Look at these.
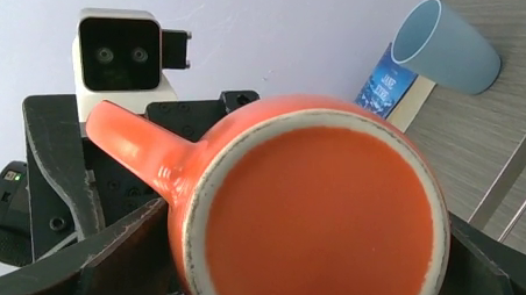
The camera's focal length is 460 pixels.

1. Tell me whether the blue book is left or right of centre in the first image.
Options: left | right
right
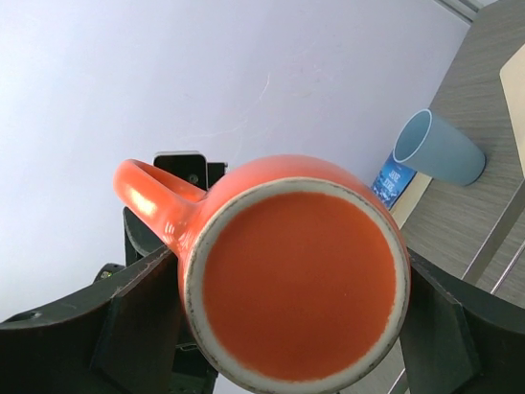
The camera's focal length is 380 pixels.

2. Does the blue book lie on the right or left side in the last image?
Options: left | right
right
